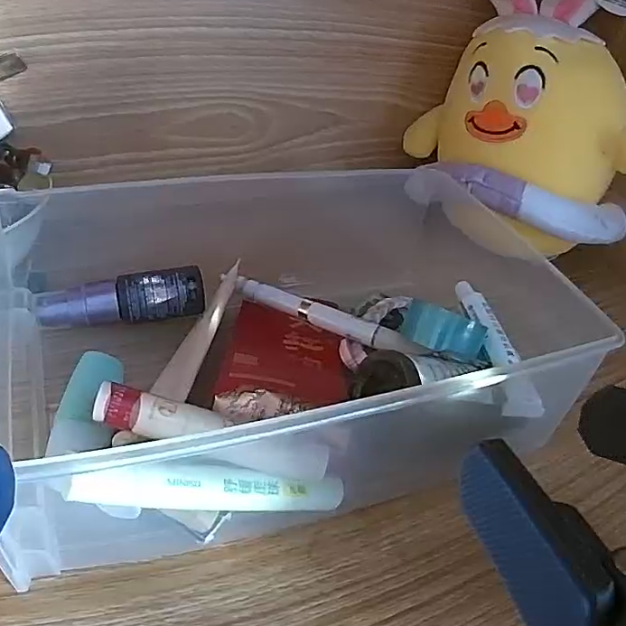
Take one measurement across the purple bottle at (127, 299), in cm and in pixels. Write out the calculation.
Physical size ~ 8.7 cm
Edge pixels: (37, 312), (203, 289)
Size in the image = sqrt((203 - 37)**2 + (312 - 289)**2) = 168 px
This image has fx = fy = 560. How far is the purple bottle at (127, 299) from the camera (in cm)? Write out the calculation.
Depth = focal length * physical size / size in the image = 560 * 8.7 / 168 = 29.0 cm
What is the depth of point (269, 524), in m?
0.197
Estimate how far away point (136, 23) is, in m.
0.322
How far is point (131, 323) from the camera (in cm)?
29.3
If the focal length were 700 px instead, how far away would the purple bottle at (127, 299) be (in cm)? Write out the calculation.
Depth = focal length * physical size / size in the image = 700 * 8.7 / 168 = 36.2 cm
